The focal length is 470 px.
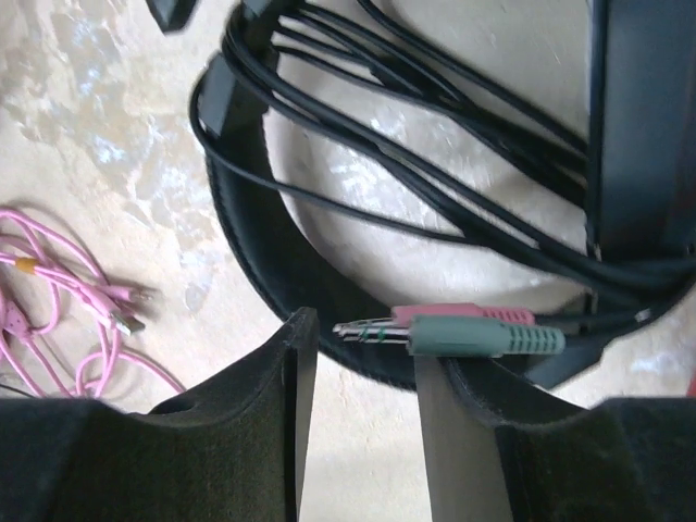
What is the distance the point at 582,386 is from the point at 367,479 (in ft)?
0.445

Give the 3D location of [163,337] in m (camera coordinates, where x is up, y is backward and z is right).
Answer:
(-0.047, -0.296, -0.114)

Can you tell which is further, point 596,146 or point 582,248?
point 582,248

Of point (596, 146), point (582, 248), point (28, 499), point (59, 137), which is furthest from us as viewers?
point (59, 137)

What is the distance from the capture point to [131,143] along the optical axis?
0.806 ft

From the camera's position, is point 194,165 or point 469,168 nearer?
point 469,168

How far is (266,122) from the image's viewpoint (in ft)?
0.675

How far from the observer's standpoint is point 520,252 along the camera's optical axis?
0.133 m

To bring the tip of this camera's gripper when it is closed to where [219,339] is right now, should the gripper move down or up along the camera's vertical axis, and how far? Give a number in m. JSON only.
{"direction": "down", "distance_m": 0.028}

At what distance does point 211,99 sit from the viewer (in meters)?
0.161

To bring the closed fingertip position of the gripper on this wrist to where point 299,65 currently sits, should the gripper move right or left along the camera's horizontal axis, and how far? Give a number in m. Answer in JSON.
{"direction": "left", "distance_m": 0.024}

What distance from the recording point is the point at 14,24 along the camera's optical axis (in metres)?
0.251

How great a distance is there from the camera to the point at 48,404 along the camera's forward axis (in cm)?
3.6

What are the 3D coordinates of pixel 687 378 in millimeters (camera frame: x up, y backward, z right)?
(-44, -167, 126)

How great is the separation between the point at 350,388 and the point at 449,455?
165 mm

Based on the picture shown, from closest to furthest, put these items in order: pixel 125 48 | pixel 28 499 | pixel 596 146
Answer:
pixel 28 499 < pixel 596 146 < pixel 125 48

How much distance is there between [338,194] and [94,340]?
0.231 m

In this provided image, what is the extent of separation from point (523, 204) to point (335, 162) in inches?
3.05

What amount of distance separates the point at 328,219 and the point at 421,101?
0.227ft

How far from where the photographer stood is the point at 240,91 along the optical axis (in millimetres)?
160

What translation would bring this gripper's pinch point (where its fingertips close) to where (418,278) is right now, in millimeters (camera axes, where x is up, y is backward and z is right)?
(10, -52, 25)

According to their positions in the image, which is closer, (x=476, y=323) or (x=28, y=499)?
(x=28, y=499)

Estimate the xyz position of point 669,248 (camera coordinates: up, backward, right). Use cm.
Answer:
(0.3, -11.0, 7.8)

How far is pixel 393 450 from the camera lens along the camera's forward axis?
0.809ft

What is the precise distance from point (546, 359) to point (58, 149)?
10.83 inches

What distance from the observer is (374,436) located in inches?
9.80

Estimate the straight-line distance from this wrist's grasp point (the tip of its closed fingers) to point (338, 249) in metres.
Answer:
0.069
